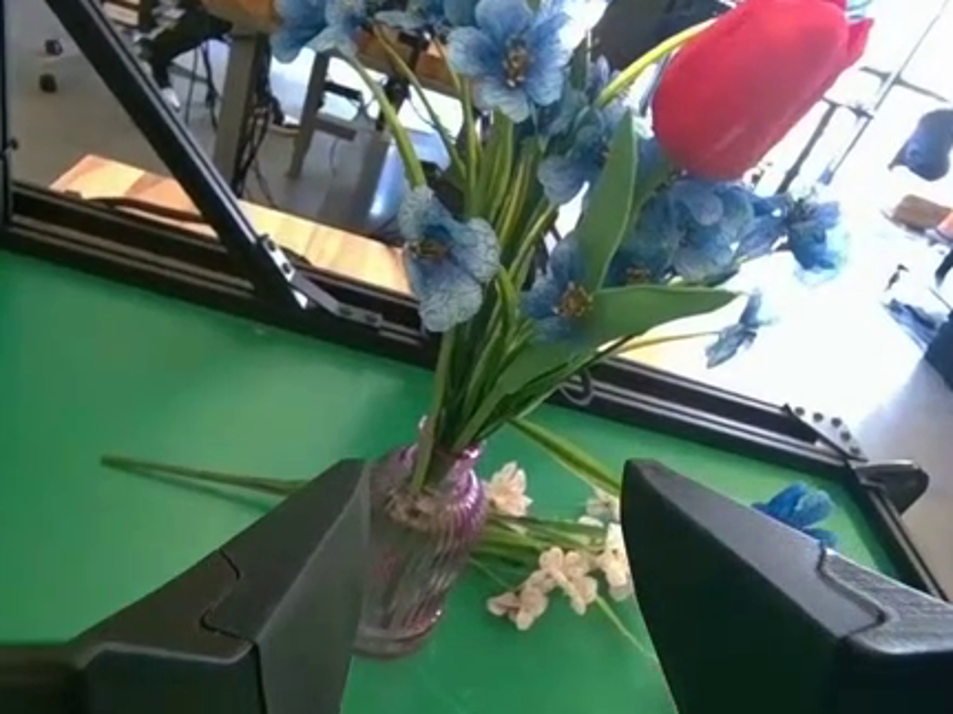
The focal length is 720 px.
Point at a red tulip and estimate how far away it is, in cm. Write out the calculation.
Position in the image: (746, 78)
Opposite edges: (710, 25), (801, 115)
Span in pixels = √((801 − 710)² + (115 − 25)²) = 128 px
Real span ≈ 2.7 cm
Depth = focal length × real span / span in pixels = 720 × 2.7 / 128 = 15.2 cm
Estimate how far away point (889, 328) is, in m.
3.513
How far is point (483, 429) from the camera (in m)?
0.282
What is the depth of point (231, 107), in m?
1.489
